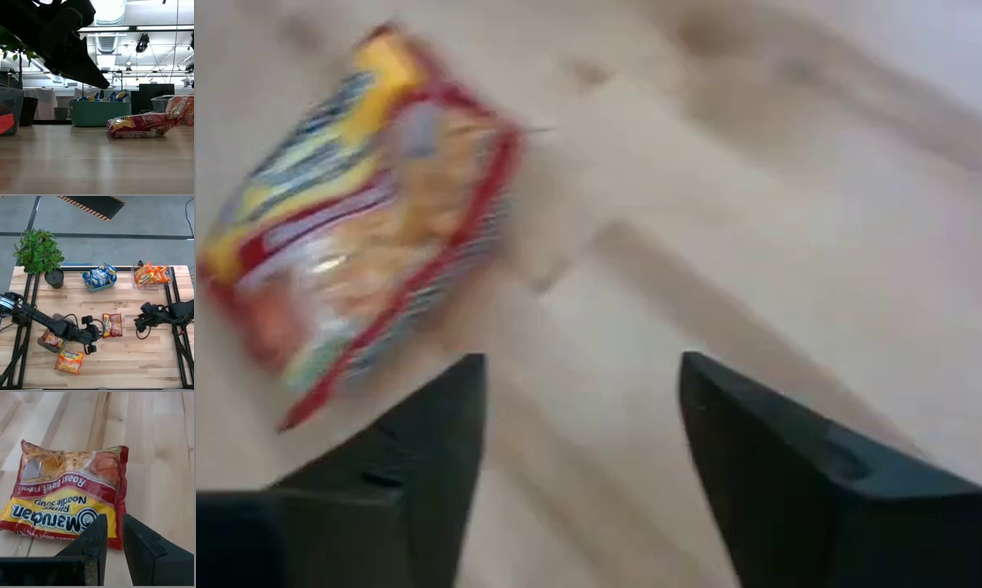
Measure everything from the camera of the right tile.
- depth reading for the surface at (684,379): 107 mm.
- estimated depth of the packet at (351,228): 193 mm.
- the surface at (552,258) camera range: 210 mm.
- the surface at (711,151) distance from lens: 204 mm.
